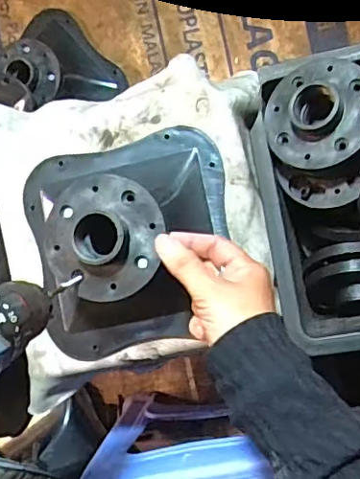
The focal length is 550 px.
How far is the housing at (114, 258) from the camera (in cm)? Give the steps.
Edges: (149, 134), (188, 338)
True size ≈ 17.1 cm
Apparent size = √((188 − 149)² + (338 − 134)²) = 208 px
Depth = focal length × true size / apparent size = 550 × 17.1 / 208 = 45.2 cm
